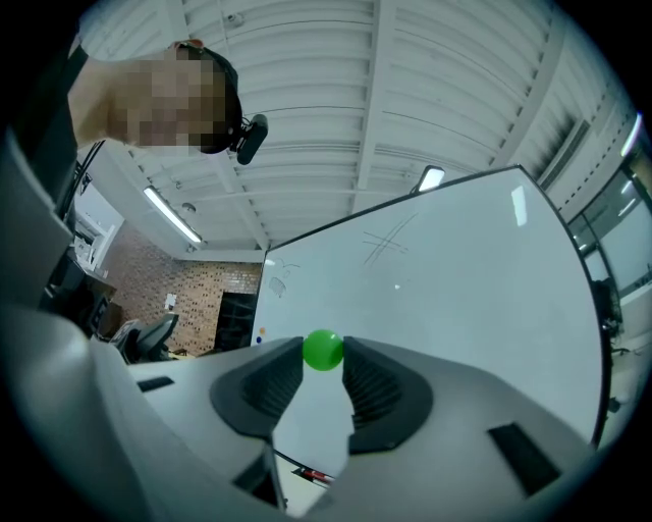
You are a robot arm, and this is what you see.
sensor-to-green magnet near <324, 350> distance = 0.10 m
sensor-to-spot at pixel <295, 235> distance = 2.59 m
sensor-to-spot at pixel <338, 358> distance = 0.10 m
sensor-to-spot at pixel <264, 174> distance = 1.59 m
sensor-to-spot at pixel <249, 308> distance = 1.57 m
